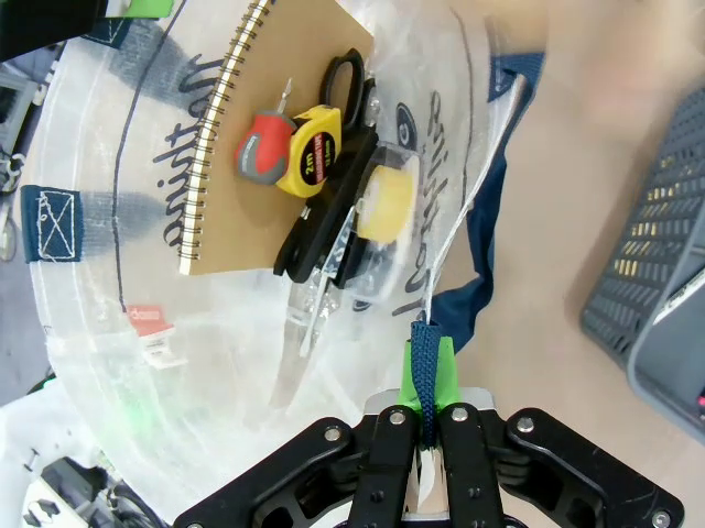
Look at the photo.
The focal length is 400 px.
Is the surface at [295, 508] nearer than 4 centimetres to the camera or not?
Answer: No.
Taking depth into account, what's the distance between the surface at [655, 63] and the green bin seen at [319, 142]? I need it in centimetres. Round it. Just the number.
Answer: No green bin visible.
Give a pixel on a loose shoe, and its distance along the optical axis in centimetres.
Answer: Not in the image.
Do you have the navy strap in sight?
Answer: Yes.
